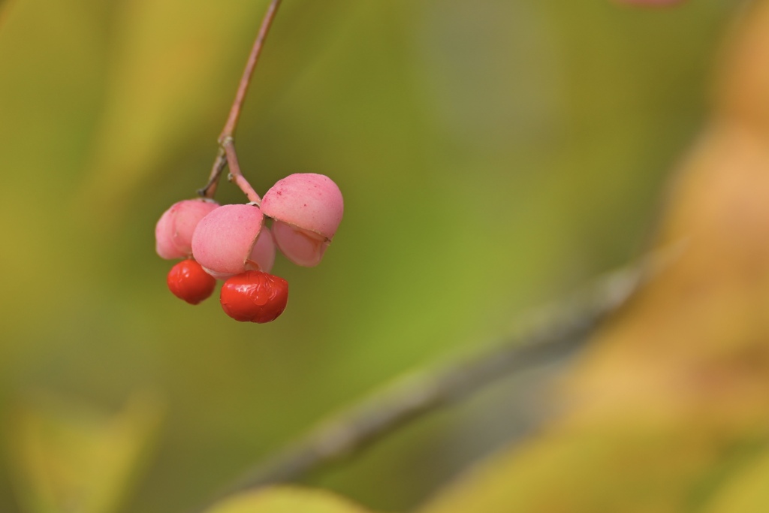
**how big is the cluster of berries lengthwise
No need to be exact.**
19 millimetres

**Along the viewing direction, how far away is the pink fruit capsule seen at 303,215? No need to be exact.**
111 millimetres

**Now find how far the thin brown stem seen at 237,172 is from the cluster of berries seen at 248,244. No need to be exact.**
8 millimetres

